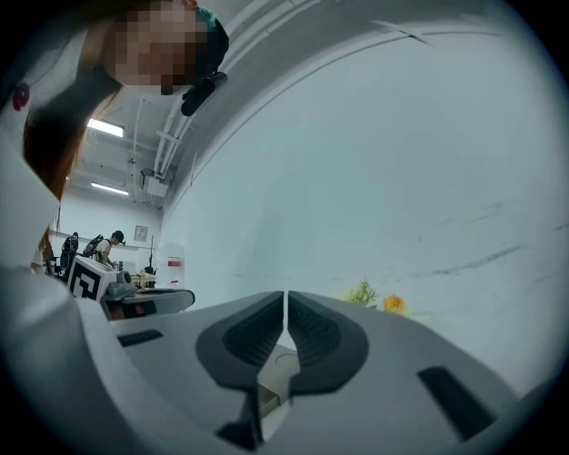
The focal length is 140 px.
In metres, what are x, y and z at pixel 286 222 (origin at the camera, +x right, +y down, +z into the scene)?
(0.008, -0.016, 0.474)

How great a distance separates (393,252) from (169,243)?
1.638 metres

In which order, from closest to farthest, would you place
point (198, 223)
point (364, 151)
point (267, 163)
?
point (364, 151) → point (267, 163) → point (198, 223)

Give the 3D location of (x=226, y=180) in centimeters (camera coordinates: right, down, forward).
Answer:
(-36.7, -29.8, 80.9)

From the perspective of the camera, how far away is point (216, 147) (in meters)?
1.068

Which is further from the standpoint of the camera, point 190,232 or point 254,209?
point 190,232

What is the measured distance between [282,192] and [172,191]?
333.0cm

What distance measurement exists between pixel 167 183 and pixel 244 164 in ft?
9.216

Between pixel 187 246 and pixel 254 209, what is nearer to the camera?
pixel 254 209

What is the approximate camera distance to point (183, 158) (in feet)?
7.262

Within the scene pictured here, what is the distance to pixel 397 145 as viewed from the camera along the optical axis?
0.270 m

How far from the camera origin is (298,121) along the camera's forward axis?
501 millimetres

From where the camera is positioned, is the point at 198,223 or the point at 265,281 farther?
the point at 198,223

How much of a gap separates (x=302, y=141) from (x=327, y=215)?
318 millimetres

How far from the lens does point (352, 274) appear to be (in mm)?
322

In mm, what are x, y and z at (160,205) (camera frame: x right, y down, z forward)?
(-3980, -673, 3521)

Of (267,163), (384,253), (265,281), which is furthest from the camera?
(267,163)

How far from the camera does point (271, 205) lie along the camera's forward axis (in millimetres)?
532

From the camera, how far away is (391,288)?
0.846 feet

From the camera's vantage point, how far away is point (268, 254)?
0.509 meters

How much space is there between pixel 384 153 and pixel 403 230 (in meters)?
0.209

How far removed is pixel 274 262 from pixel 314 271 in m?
0.159

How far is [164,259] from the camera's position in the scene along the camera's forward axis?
1068mm
